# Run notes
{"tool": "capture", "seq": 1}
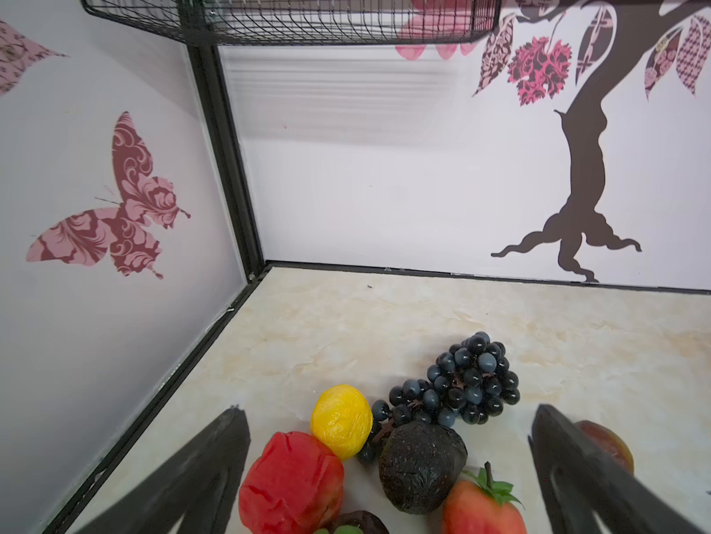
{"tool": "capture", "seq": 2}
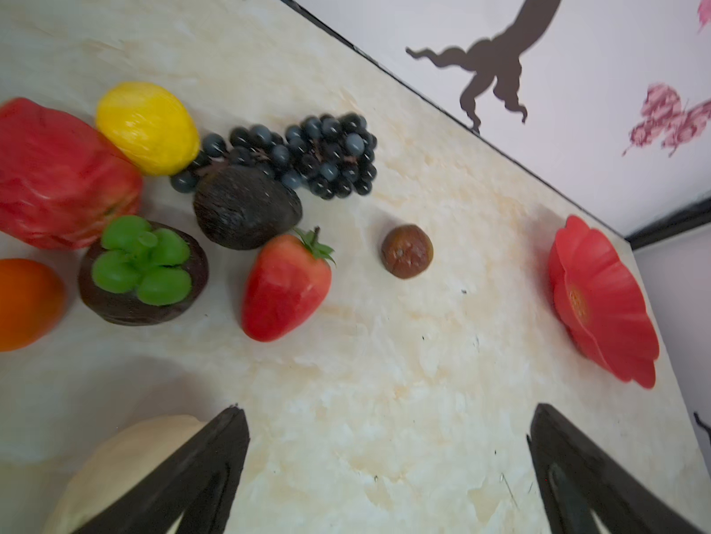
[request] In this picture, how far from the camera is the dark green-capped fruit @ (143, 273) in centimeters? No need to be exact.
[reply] 17
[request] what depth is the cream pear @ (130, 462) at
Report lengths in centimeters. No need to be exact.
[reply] 15
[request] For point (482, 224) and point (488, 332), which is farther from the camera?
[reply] point (482, 224)
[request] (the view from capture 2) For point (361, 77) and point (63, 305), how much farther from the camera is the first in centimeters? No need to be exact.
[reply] 21
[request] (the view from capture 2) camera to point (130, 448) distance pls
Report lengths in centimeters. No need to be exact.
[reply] 15
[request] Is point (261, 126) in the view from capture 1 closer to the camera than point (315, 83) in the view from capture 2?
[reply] no
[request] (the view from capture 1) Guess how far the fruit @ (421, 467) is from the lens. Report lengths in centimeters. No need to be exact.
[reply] 23
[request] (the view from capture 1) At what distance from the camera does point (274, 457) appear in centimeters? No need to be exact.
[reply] 23
